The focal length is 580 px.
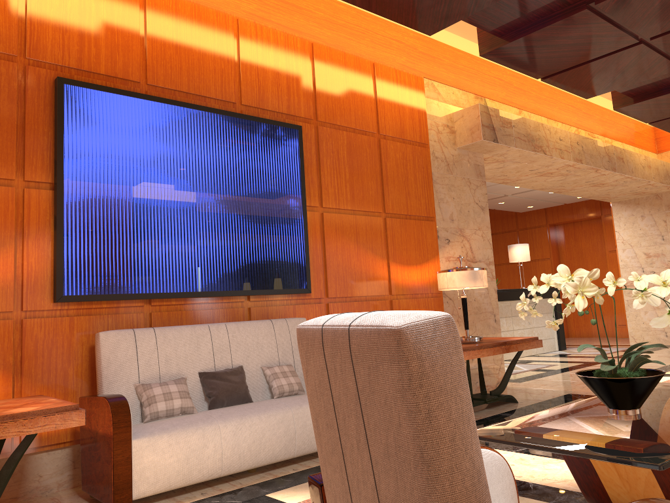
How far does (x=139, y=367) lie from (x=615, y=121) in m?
8.92

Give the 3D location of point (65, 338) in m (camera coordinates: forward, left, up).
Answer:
(3.60, 1.67, -0.69)

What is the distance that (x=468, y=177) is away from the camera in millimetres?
6754

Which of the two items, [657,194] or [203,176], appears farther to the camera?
[657,194]

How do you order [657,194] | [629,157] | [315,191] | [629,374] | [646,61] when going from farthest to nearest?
[657,194]
[629,157]
[646,61]
[315,191]
[629,374]

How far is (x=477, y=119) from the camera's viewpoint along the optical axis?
21.2 feet

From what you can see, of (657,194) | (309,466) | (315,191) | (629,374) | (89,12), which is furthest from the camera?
(657,194)

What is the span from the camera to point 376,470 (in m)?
1.07

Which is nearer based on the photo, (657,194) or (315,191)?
(315,191)

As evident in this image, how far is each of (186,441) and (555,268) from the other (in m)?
12.1

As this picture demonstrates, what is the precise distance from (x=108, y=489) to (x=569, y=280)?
250 centimetres

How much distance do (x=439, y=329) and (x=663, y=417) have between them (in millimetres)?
1753

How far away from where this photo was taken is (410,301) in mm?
5719

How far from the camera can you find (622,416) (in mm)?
2273

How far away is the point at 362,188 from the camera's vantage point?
5516 mm

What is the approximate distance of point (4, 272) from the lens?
3440 mm

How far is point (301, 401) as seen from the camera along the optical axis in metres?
3.89

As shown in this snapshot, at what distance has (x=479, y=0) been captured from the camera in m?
4.50

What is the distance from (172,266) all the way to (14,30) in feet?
5.94

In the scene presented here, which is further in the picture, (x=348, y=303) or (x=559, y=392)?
(x=559, y=392)

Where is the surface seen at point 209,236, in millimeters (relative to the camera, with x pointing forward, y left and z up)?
(4310, 931, -63)

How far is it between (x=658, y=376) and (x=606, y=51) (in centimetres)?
429

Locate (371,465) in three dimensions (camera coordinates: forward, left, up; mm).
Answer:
(1086, -68, -444)
